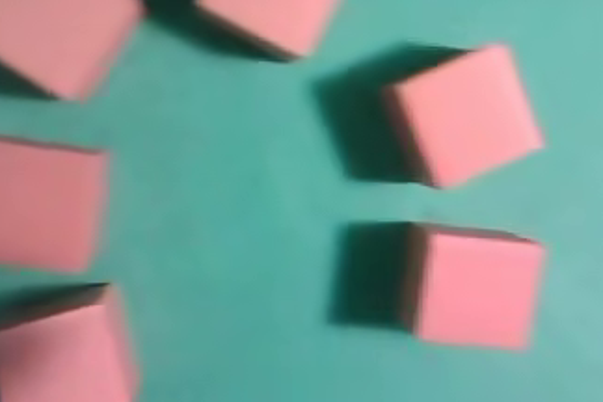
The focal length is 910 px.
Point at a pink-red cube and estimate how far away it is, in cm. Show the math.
Location: (36, 196)
Opposite edges: (25, 265), (42, 143)
Apparent span = √((42 - 25)² + (265 - 143)²) = 123 px
True span ≈ 3.0 cm
Distance from the camera = focal length × true span / apparent span = 910 × 3.0 / 123 = 22.2 cm
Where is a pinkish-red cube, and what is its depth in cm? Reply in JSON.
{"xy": [60, 360], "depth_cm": 22.9}
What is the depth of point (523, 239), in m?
0.28
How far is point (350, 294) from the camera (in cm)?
27.1
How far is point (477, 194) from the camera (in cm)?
27.4
